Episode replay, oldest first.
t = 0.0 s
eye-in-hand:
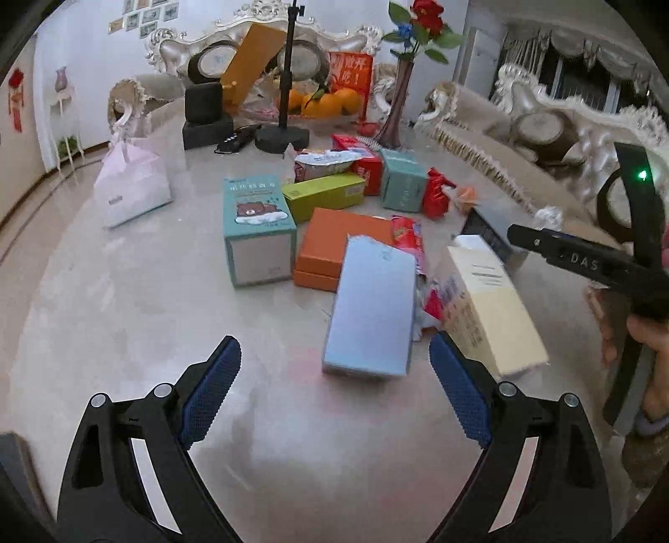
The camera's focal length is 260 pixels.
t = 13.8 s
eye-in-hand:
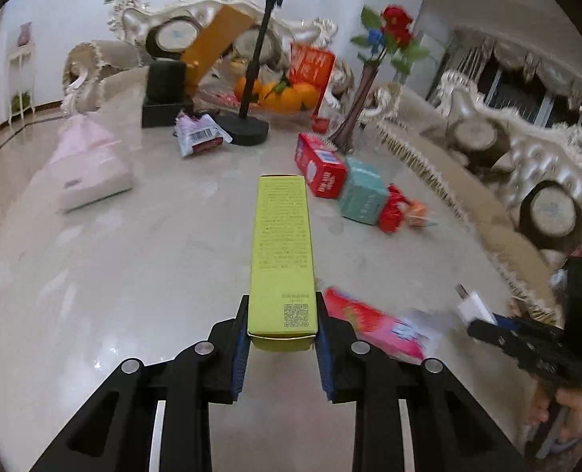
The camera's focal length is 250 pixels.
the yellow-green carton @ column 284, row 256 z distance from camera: 4.3 in.
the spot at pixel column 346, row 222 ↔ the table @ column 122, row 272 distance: 9.5 in.
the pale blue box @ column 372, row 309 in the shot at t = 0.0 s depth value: 4.7 in.
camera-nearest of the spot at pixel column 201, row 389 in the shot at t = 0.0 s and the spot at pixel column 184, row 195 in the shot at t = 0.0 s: The spot at pixel column 201, row 389 in the shot at t = 0.0 s.
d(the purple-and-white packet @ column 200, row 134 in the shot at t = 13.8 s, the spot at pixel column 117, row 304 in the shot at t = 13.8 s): 10.0 in.
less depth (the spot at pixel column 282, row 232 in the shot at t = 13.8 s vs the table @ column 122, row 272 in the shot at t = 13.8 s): The spot at pixel column 282, row 232 in the shot at t = 13.8 s.
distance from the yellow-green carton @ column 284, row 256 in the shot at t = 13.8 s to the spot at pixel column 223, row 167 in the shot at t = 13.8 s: 9.3 in.
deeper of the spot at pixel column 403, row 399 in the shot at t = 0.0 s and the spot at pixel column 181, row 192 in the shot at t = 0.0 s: The spot at pixel column 181, row 192 in the shot at t = 0.0 s.
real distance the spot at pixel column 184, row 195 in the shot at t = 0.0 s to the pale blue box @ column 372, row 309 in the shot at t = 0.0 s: 10.5 in.
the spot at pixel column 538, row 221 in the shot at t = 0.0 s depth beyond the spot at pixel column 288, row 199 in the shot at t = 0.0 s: 2.8 in.
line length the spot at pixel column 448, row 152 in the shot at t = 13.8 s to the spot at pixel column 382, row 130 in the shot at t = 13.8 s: 18.1 in.
